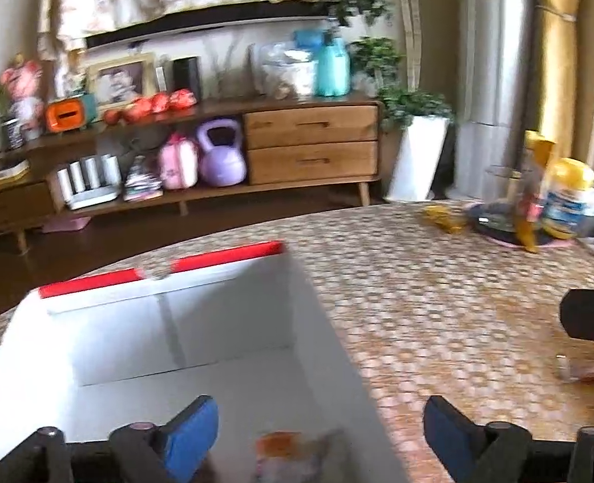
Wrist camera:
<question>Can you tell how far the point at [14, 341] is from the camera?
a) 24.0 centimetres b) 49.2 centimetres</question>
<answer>a</answer>
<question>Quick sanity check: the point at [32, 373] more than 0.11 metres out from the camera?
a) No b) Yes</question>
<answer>b</answer>
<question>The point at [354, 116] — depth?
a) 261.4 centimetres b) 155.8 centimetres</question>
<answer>b</answer>
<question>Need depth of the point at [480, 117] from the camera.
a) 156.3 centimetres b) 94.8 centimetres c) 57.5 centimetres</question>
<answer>a</answer>
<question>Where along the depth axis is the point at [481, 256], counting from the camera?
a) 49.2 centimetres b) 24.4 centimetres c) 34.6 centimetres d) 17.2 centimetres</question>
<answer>a</answer>
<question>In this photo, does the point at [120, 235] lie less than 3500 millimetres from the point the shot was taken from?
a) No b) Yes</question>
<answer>b</answer>
